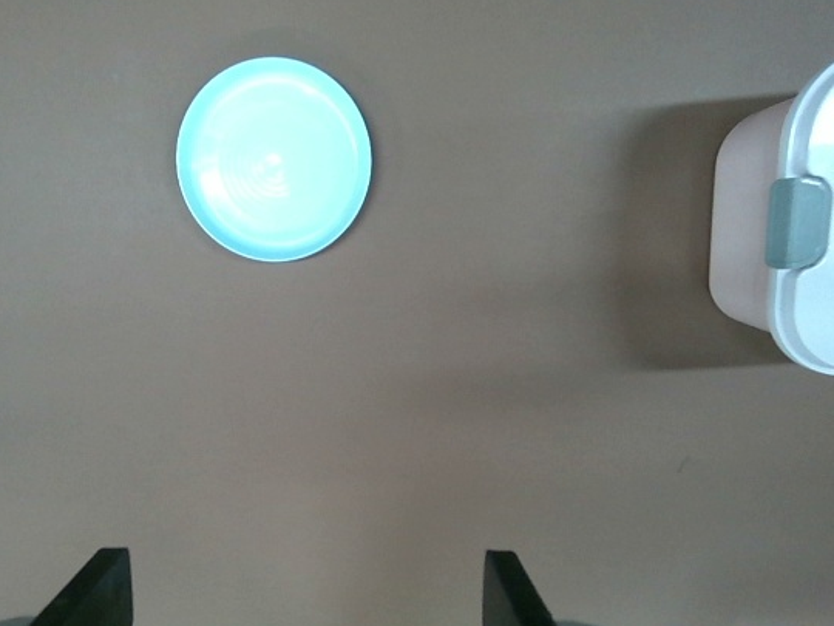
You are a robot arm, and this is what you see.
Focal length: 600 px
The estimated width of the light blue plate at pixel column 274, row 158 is 185 mm.
